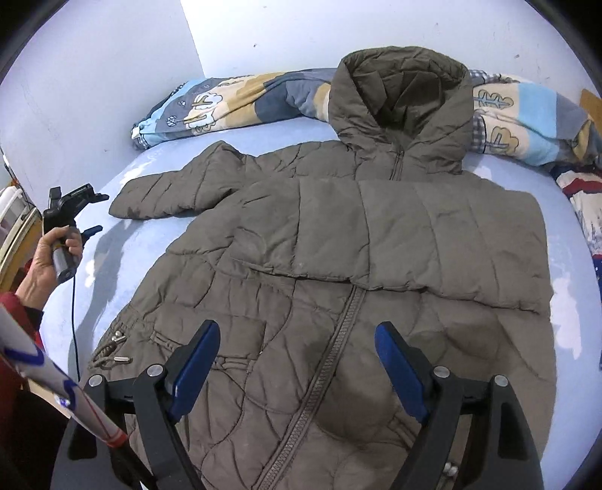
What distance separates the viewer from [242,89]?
57.1 cm

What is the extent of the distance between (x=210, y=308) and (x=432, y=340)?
0.224 metres

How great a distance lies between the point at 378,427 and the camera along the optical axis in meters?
0.143

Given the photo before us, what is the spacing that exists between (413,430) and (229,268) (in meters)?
0.246

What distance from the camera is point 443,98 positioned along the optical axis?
0.277 meters

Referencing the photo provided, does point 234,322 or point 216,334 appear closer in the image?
point 216,334

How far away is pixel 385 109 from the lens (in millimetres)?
341

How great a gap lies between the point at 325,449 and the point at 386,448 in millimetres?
51

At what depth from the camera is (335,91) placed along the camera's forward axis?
327mm

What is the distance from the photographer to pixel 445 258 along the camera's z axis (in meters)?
0.183

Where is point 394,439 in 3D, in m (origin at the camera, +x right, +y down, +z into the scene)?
(0.080, 0.146, 0.133)

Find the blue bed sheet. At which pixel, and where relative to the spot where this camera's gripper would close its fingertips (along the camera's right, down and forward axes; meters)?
(143, 241), offset (-0.295, -0.070, 0.245)

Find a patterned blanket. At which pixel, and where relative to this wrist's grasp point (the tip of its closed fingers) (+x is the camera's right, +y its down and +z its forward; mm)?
(233, 101), offset (-187, -501, 424)

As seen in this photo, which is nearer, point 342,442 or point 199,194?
point 342,442

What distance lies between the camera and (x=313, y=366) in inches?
7.17

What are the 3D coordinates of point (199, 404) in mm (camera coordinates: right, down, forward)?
(-93, 139, 176)

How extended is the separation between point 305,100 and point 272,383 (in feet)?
1.964

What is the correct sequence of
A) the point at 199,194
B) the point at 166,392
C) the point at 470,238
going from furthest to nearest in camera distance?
the point at 199,194
the point at 470,238
the point at 166,392

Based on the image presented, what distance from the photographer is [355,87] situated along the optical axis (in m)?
0.303
